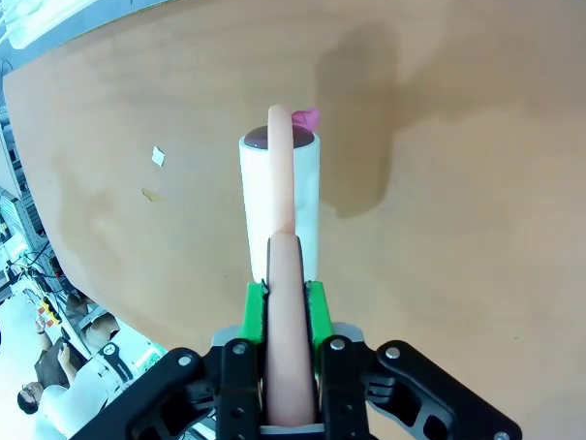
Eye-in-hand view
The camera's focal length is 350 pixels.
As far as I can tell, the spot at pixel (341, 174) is 0.27 metres from the camera.
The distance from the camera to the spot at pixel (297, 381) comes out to 0.10 metres.
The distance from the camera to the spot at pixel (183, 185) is 0.38 metres.
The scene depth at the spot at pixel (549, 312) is 0.23 metres.
